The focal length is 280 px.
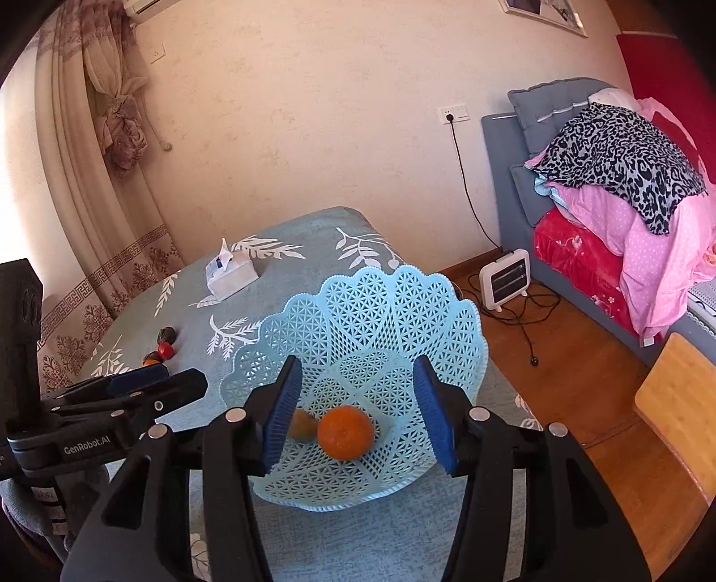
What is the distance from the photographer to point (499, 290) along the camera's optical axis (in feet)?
3.950

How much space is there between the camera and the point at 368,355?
0.833ft

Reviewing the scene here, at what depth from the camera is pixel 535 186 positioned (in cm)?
106.0

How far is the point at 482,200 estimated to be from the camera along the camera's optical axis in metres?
1.383

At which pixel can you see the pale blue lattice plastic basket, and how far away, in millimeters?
(402, 305), 249 millimeters

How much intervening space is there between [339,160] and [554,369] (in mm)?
1295

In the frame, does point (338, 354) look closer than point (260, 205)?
Yes

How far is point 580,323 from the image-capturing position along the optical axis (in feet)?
3.129

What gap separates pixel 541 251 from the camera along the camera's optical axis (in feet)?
3.679

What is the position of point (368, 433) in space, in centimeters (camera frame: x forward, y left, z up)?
(16.9, -0.9, -9.4)

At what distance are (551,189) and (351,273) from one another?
118.1cm

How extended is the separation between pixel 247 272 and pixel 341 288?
27.6cm

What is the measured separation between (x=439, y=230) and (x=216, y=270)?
1.222 meters

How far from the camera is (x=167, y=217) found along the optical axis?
1.085m

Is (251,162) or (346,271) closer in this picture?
(346,271)

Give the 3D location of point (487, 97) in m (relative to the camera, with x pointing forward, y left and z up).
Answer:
(1.097, -0.730, 1.080)

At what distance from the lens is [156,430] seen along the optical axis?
61 mm

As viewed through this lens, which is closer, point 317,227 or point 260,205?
point 317,227

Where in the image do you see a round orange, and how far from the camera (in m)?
[345,433], 0.164 m
